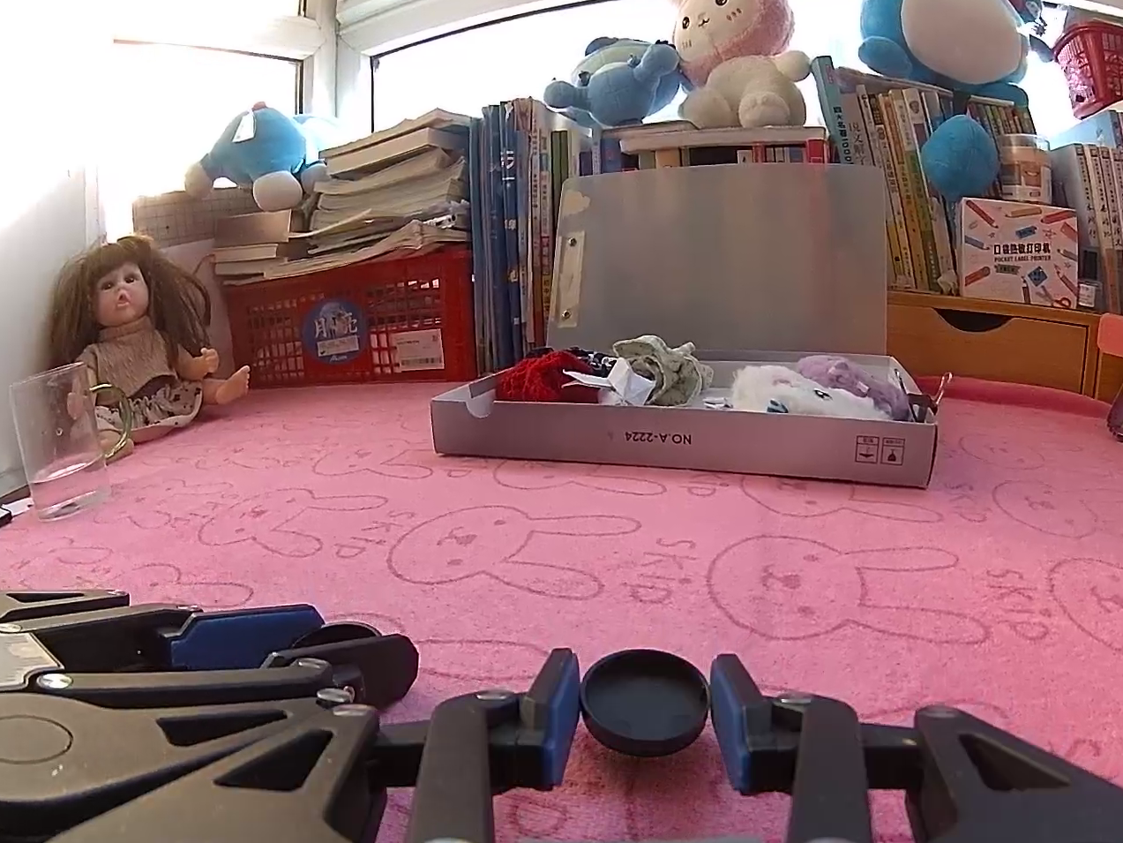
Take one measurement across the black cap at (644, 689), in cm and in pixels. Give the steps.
True size ≈ 2.6 cm
Opposite edges: (644, 649), (644, 757)
Apparent size = 757 - 649 = 108 px
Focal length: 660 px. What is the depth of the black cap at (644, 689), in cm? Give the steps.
Depth = focal length × true size / apparent size = 660 × 2.6 / 108 = 15.9 cm
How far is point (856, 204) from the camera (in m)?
0.518
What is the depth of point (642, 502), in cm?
31.9
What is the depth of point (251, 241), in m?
0.665
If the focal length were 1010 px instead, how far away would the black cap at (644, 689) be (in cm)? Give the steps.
Depth = focal length × true size / apparent size = 1010 × 2.6 / 108 = 24.3 cm
